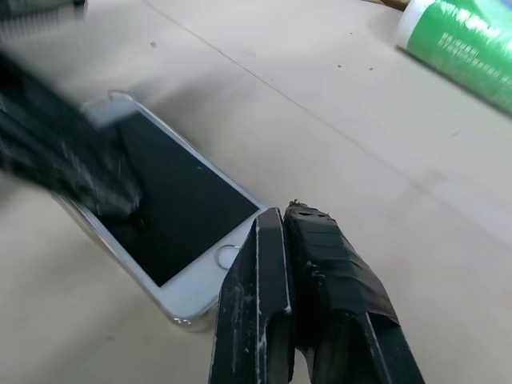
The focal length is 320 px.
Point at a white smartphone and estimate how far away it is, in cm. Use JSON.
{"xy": [178, 252], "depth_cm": 12.0}
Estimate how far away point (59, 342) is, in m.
0.102
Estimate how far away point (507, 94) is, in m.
0.199
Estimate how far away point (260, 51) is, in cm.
22.3
